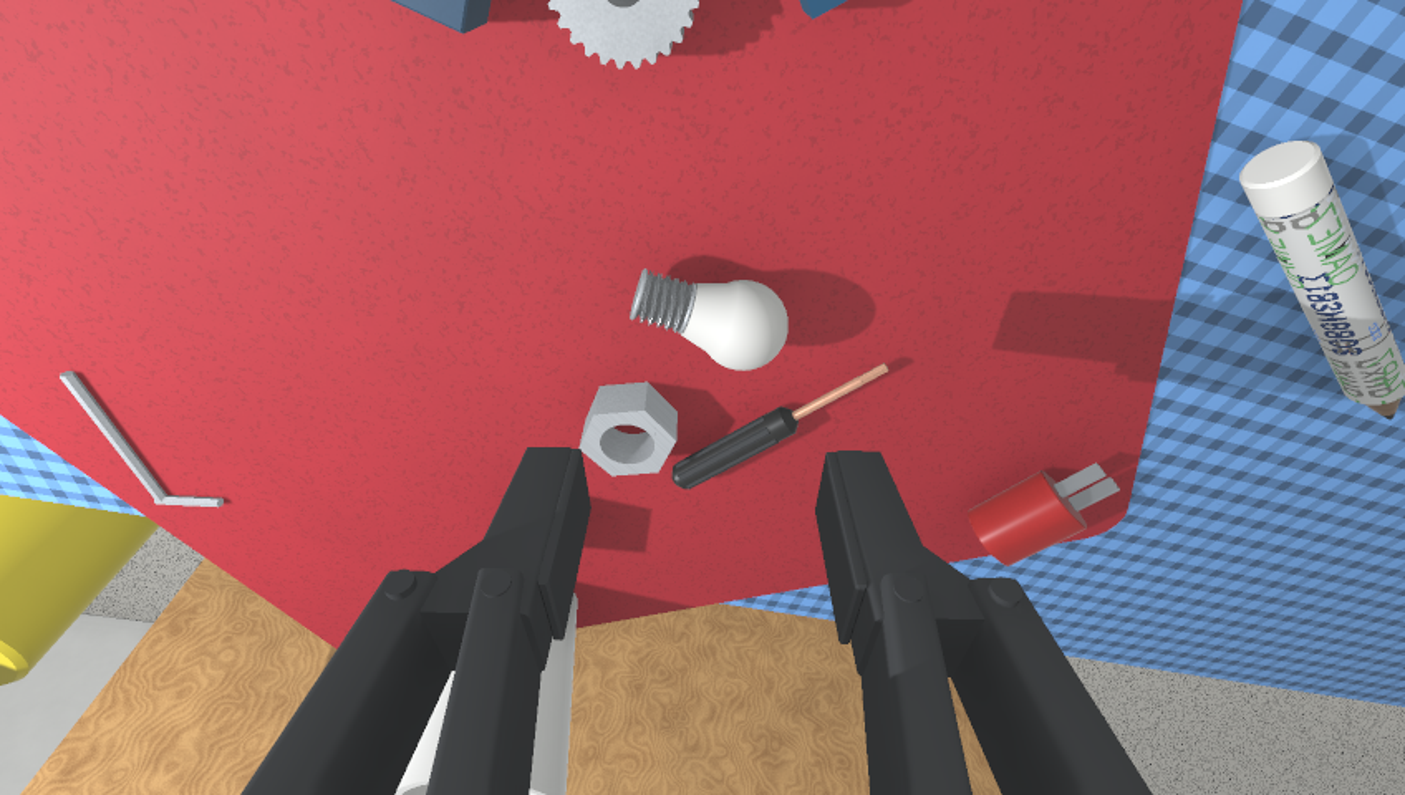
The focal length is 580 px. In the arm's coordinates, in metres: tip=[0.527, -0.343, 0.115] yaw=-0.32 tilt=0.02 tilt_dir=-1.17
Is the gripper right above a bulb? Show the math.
Bulb: at (716, 317)
Spot straight below the gripper: (702, 317)
Offset right in the image: about 0.005 m
Offset up in the image: about 0.001 m
Image right, in the arm's axes = (cos(yaw), sin(yaw)) = (cos(-0.32), sin(-0.32)) = (0.949, -0.315)
Image up, in the arm's axes = (-sin(yaw), cos(yaw)) = (0.315, 0.949)
Move = offset right * image right + offset up * image up = 0.005 * (0.949, -0.315) + 0.001 * (0.315, 0.949) = (0.005, -0.001) m
Goal = tip + move = (0.527, -0.343) + (0.005, -0.001) = (0.532, -0.344) m
Distance to move = sqrt(0.005^2 + (-0.001)^2) = 0.005 m
Lined up (within 0.02 m)? 0.005 < 0.02, so yes
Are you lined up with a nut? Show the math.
Nut: at (630, 446)
Spot straight below the gripper: (702, 317)
Offset right in the image: about -0.028 m
Offset up in the image: about -0.069 m
Image right, in the arm's axes = (cos(yaw), sin(yaw)) = (cos(-0.32), sin(-0.32)) = (0.949, -0.315)
Image up, in the arm's axes = (-sin(yaw), cos(yaw)) = (0.315, 0.949)
Move = offset right * image right + offset up * image up = -0.028 * (0.949, -0.315) + (-0.069) * (0.315, 0.949) = (-0.048, -0.057) m
Goal = tip + move = (0.527, -0.343) + (-0.048, -0.057) = (0.479, -0.400) m
Distance to move = sqrt((-0.048)^2 + (-0.057)^2) = 0.075 m
Lined up (within 0.02 m)? 0.075 >= 0.02, so no
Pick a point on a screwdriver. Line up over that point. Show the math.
Screwdriver: at (756, 436)
Spot straight below the gripper: (702, 317)
Offset right in the image: about 0.022 m
Offset up in the image: about -0.059 m
Image right, in the arm's axes = (cos(yaw), sin(yaw)) = (cos(-0.32), sin(-0.32)) = (0.949, -0.315)
Image up, in the arm's axes = (-sin(yaw), cos(yaw)) = (0.315, 0.949)
Move = offset right * image right + offset up * image up = 0.022 * (0.949, -0.315) + (-0.059) * (0.315, 0.949) = (0.002, -0.063) m
Goal = tip + move = (0.527, -0.343) + (0.002, -0.063) = (0.529, -0.406) m
Distance to move = sqrt(0.002^2 + (-0.063)^2) = 0.063 m
Lined up already (within 0.02 m)? 0.063 >= 0.02, so no
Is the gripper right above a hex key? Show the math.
Hex key: at (126, 449)
Spot straight below the gripper: (702, 317)
Offset right in the image: about -0.235 m
Offset up in the image: about -0.076 m
Image right, in the arm's axes = (cos(yaw), sin(yaw)) = (cos(-0.32), sin(-0.32)) = (0.949, -0.315)
Image up, in the arm's axes = (-sin(yaw), cos(yaw)) = (0.315, 0.949)
Move = offset right * image right + offset up * image up = -0.235 * (0.949, -0.315) + (-0.076) * (0.315, 0.949) = (-0.247, 0.002) m
Goal = tip + move = (0.527, -0.343) + (-0.247, 0.002) = (0.280, -0.341) m
Distance to move = sqrt((-0.247)^2 + 0.002^2) = 0.247 m
Lined up (within 0.02 m)? 0.247 >= 0.02, so no
